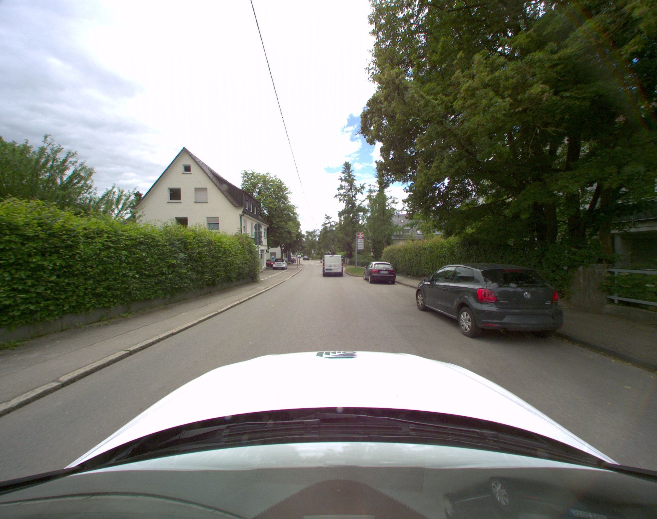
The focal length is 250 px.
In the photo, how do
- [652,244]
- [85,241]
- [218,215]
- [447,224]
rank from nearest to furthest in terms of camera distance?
[85,241] → [447,224] → [652,244] → [218,215]

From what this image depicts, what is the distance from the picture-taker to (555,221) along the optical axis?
7.52 m

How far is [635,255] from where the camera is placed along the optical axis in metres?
12.1

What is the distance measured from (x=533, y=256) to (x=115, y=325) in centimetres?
1129

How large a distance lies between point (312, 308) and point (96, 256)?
5444mm

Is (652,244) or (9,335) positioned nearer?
(9,335)

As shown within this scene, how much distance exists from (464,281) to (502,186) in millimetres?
4869

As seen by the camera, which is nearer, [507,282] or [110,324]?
[507,282]

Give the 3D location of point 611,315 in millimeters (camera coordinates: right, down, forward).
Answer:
(6503, 1322, 5748)

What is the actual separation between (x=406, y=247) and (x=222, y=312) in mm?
15229

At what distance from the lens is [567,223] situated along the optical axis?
7.07 metres

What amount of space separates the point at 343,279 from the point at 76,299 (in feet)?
47.3

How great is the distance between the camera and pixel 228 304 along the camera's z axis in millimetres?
8574

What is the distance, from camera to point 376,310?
7.27 meters

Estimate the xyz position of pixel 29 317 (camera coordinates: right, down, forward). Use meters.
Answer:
(-5.56, 1.08, 4.50)

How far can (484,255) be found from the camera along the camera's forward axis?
9.88 metres

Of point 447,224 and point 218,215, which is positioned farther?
point 218,215

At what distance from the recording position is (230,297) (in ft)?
33.6

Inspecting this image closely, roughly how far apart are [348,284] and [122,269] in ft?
34.6

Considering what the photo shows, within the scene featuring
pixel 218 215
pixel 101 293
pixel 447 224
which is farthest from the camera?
pixel 218 215

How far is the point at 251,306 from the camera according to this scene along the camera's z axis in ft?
28.3

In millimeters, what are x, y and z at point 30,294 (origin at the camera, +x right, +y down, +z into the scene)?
(-5342, 636, 4333)

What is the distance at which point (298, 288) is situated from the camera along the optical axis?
13.6 m
